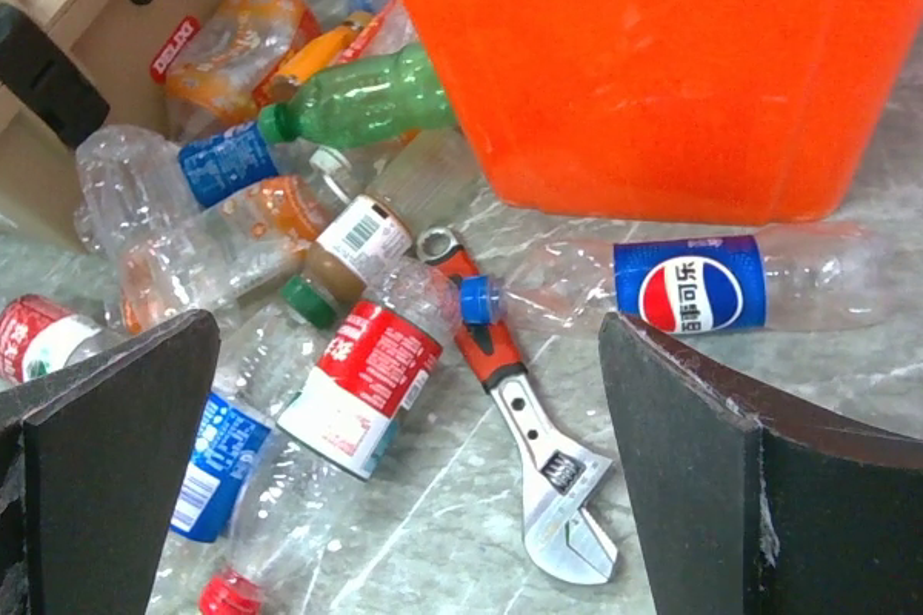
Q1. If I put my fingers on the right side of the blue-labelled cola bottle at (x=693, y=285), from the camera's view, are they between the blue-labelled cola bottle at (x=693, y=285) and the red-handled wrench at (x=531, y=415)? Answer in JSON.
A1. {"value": "no"}

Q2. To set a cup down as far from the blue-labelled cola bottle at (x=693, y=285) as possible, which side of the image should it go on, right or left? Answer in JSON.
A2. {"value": "left"}

